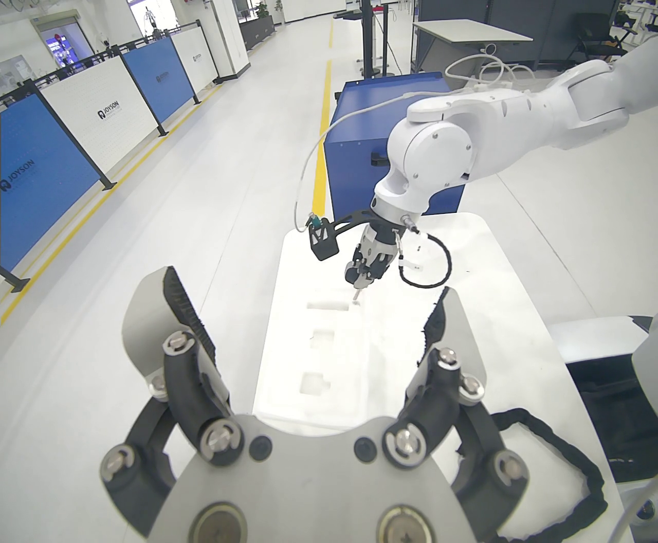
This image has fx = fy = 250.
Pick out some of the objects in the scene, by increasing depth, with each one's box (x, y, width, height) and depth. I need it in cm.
1. white folding table: [253, 213, 370, 329]; 48.0 cm
2. blue metal cabinet: [324, 73, 139, 146]; 68.7 cm
3. white folding table: [412, 20, 121, 70]; 163.0 cm
4. white partition panel: [42, 58, 115, 114]; 256.9 cm
5. blue partition panel: [124, 38, 69, 85]; 333.0 cm
6. white partition panel: [172, 26, 46, 67]; 405.7 cm
7. green potted plant: [257, 2, 13, 17]; 547.7 cm

